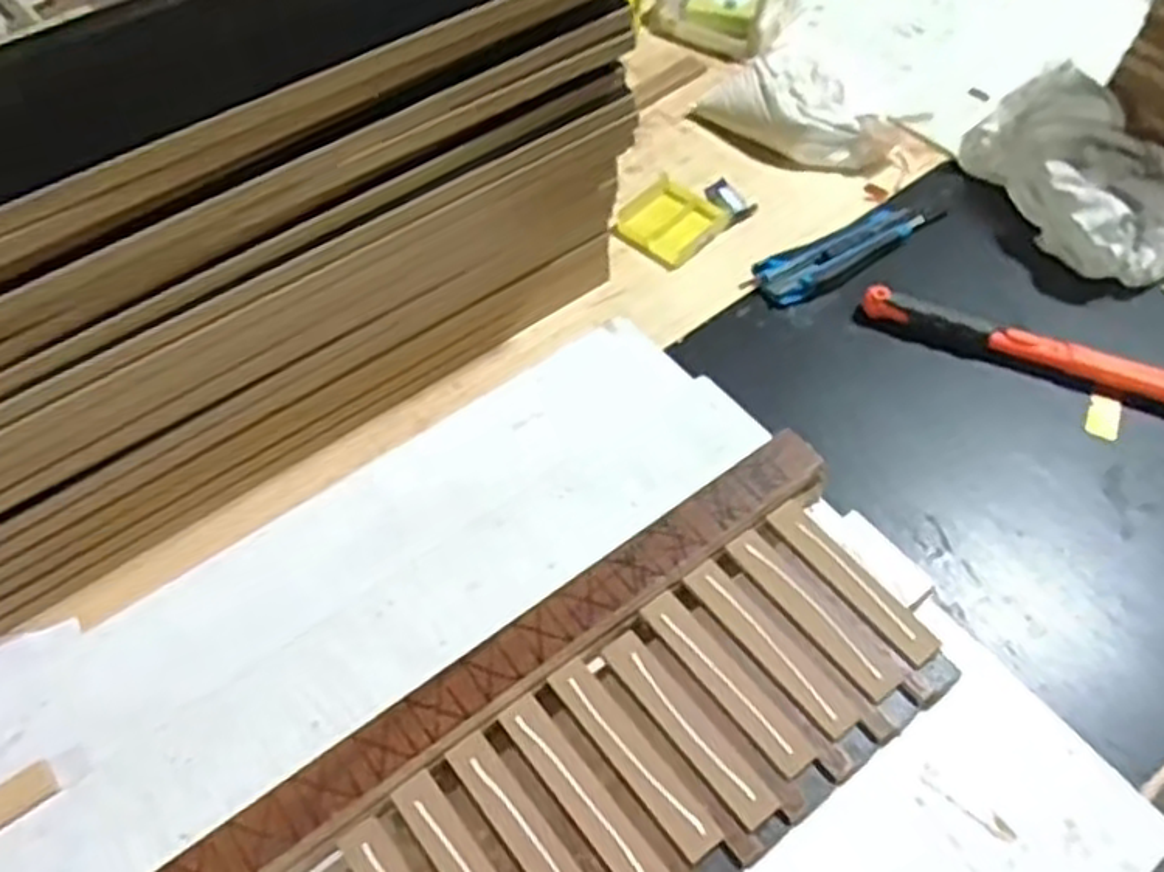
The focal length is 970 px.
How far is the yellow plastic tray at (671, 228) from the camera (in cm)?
74.8
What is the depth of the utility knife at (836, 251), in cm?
71.0
